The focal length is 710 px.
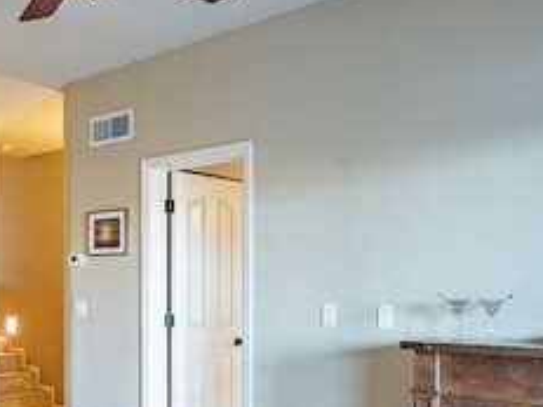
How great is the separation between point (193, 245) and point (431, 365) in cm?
218

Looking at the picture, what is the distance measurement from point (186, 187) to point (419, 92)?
1.74 meters

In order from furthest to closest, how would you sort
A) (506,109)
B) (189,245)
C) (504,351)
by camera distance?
(189,245) → (506,109) → (504,351)

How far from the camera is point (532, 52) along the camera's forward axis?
11.3 feet

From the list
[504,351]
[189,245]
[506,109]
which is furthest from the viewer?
[189,245]

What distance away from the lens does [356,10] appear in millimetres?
3938

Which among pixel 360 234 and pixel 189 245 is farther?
pixel 189 245

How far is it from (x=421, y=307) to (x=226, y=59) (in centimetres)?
185

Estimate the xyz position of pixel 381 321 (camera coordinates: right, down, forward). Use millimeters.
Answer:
(522, 597, 3652)

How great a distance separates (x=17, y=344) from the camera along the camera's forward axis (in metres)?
7.49

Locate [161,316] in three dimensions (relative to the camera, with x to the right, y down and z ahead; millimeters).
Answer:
(-742, 754, 4629)

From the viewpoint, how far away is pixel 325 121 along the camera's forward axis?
397 centimetres

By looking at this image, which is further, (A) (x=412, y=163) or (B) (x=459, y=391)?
(A) (x=412, y=163)

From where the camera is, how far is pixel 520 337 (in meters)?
3.29

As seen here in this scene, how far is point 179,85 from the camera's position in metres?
4.57

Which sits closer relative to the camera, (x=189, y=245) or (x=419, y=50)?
(x=419, y=50)

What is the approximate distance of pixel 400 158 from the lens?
3720 millimetres

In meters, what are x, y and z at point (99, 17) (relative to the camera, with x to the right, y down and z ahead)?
(-0.97, -1.03, 3.99)

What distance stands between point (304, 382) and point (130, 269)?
1503 mm

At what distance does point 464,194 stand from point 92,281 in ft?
8.45

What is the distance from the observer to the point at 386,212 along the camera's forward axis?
3725 mm

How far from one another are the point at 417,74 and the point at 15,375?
5225 mm

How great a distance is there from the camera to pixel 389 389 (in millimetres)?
3586
